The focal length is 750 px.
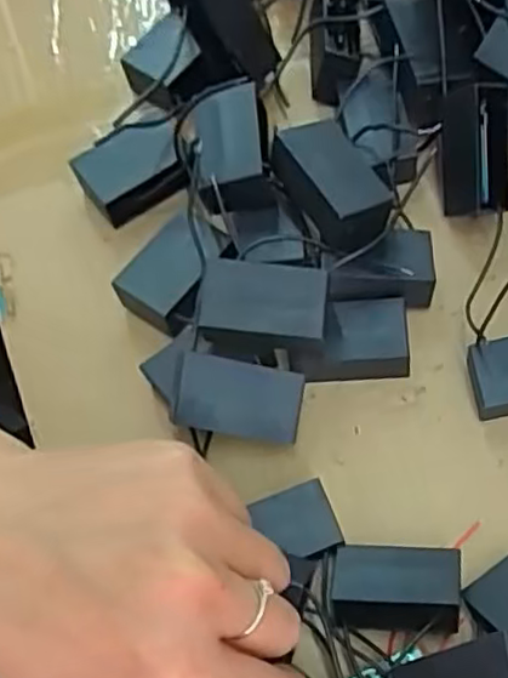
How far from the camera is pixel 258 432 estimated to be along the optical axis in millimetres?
301

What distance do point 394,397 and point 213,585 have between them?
0.15m

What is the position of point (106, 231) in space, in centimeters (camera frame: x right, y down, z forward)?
(-6.4, -4.4, 38.7)

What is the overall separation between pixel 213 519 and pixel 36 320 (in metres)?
0.19

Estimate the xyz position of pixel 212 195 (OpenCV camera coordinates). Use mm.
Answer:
(-14, -56, 354)

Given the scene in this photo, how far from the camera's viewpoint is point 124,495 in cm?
21.0

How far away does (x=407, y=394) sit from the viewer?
323 millimetres

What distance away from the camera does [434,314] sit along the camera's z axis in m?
0.34

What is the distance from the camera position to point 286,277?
0.32 meters

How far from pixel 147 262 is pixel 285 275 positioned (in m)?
0.07

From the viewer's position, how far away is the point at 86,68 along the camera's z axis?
43.5 centimetres

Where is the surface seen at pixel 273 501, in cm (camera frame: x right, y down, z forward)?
(0.7, 6.3, 29.1)

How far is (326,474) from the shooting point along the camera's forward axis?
311 millimetres

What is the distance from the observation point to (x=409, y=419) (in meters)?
0.32

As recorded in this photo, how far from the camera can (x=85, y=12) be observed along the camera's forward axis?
17.61 inches
